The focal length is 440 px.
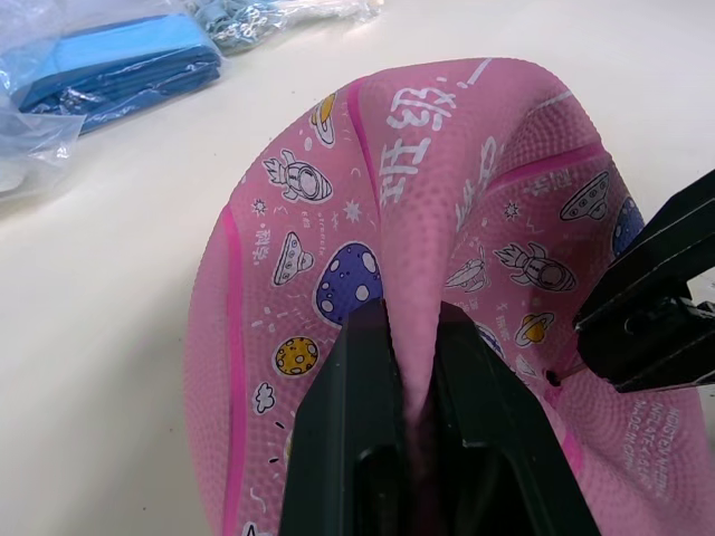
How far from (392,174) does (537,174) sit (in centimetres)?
6.6

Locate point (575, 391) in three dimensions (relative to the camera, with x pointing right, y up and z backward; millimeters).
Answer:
(69, -37, -139)

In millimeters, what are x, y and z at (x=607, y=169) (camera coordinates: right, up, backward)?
(71, 30, -125)

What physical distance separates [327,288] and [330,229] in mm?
16

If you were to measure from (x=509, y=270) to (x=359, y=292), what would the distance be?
50mm

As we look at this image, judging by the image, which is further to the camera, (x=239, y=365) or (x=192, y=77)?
(x=192, y=77)

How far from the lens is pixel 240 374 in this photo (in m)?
0.102

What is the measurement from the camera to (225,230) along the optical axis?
131mm

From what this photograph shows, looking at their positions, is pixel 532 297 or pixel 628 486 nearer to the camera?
pixel 628 486

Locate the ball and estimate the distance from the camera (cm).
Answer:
(391, 212), 7.3 cm

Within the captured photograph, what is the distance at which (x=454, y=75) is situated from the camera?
0.091m

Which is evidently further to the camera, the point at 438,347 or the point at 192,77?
the point at 192,77

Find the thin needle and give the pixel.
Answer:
[555,376]

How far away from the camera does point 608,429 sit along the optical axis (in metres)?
0.128

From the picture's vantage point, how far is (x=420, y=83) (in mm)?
88

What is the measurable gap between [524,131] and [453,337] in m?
0.074

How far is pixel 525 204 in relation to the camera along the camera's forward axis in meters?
0.127

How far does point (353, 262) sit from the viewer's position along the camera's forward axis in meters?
0.117

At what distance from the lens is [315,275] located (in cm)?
11.7
